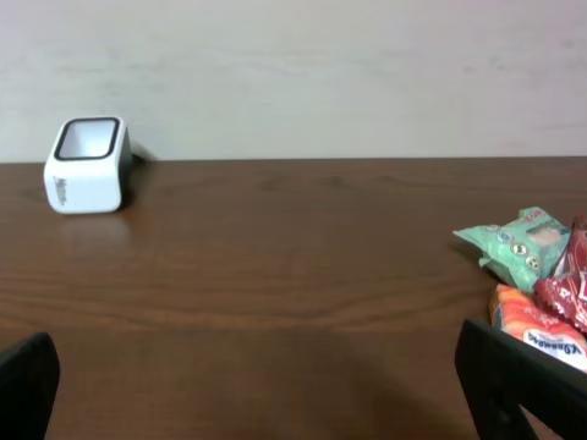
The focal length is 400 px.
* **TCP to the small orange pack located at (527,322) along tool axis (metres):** 0.140
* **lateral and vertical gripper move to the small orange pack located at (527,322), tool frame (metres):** right by 0.186; down by 0.101
